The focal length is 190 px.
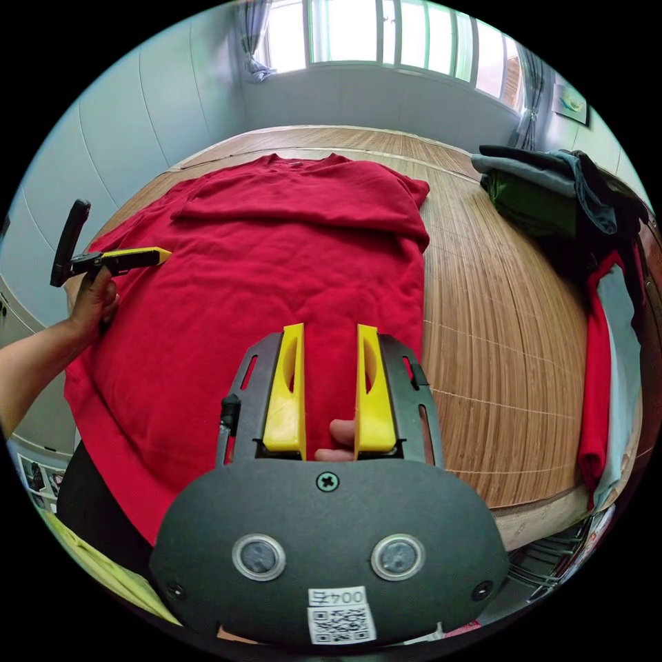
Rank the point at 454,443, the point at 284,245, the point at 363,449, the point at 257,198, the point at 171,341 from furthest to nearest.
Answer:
the point at 257,198
the point at 284,245
the point at 171,341
the point at 454,443
the point at 363,449

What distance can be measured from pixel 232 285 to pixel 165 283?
112 mm

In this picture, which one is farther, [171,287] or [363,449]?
[171,287]

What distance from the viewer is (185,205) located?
0.862 feet

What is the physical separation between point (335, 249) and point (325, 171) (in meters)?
0.24

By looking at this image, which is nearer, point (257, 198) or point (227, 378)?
point (227, 378)

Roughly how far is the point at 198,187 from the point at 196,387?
50.7 cm

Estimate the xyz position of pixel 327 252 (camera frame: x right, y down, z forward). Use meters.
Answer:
(-0.006, -0.095, 0.206)

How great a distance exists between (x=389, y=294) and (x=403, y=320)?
3.1 cm

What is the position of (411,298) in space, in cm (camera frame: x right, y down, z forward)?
(7.7, -3.8, 17.8)

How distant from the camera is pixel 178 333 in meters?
0.16

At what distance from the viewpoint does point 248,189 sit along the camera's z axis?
11.28 inches

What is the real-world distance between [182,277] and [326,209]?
0.689 feet

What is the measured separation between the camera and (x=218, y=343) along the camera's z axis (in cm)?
15.4

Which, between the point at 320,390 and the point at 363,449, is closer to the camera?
the point at 363,449

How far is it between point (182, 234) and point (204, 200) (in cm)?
11.4

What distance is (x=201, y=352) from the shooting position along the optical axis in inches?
5.94

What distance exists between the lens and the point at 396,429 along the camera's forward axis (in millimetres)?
64

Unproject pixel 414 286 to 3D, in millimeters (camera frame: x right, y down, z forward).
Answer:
(84, -51, 182)

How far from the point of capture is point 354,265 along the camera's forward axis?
0.20 m

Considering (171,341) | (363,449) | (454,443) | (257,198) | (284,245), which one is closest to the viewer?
(363,449)

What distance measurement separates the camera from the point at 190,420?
12.5 cm

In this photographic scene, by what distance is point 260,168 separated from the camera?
33.5 cm
